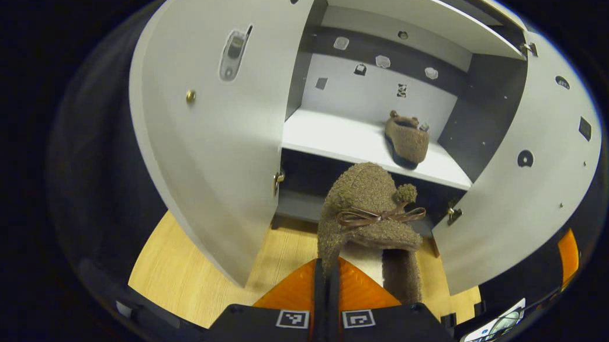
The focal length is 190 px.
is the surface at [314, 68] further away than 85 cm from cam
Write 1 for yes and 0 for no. 0
